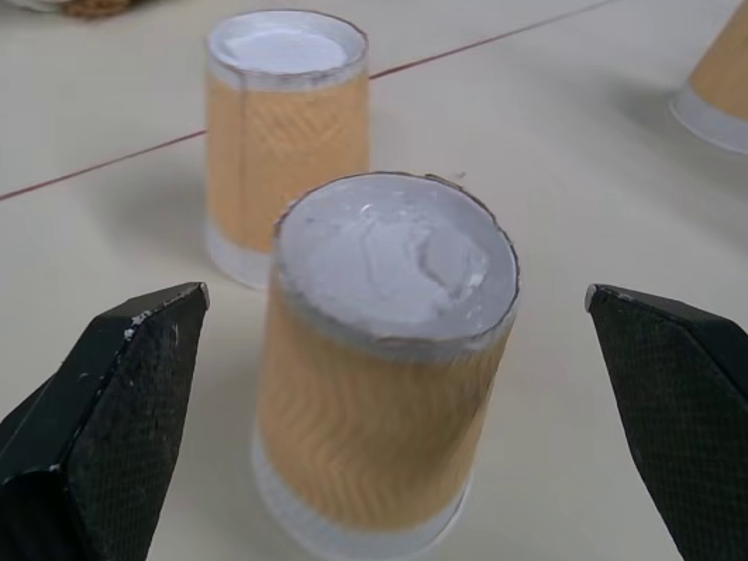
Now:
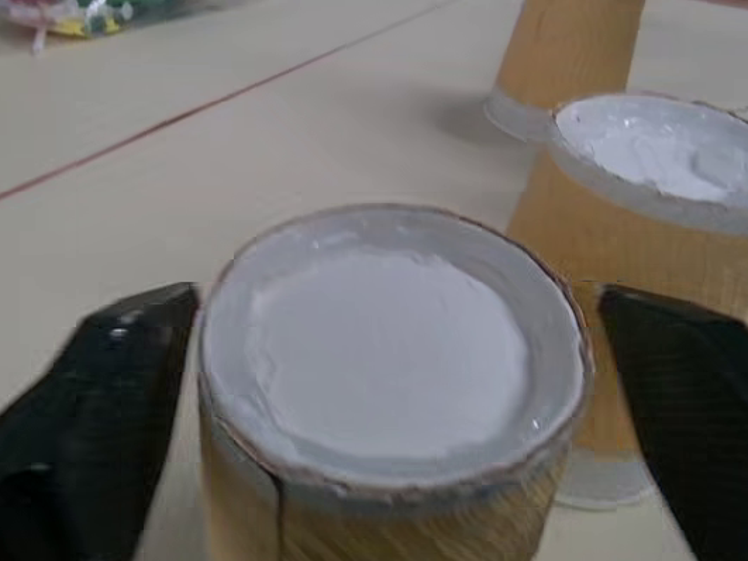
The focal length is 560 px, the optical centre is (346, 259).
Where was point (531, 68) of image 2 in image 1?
[729, 74]
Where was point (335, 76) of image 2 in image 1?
[532, 52]
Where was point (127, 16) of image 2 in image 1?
out of view
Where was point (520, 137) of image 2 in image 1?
[699, 136]
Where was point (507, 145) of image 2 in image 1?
[685, 142]
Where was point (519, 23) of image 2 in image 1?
[727, 29]
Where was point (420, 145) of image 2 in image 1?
[603, 128]
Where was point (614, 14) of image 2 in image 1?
out of view
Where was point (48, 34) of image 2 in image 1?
out of view
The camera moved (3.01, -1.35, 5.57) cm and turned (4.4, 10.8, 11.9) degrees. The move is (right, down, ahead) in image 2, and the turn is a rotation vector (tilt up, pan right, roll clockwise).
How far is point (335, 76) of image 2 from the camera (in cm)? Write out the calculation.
Match in image 1: (532, 52)
Lens distortion: small
Without the rotation = (532, 52) rotated by (-4.4, -10.8, -11.9) degrees = (379, 85)
Parallax in x = 379 - 335 = 44 px
Pixels from centre = 379 - 346 = 33 px
Depth = (focal length * move right - pixels from centre * move ahead) / parallax = (560 * 3.01 - 33 * 5.57) / 44 = (1685.6 - 183.81) / 44 = 1501.79 / 44 = 34.1 cm
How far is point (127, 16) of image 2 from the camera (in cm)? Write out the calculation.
Match in image 1: out of view, so can't triangulate
Depth ~ 37.3 cm
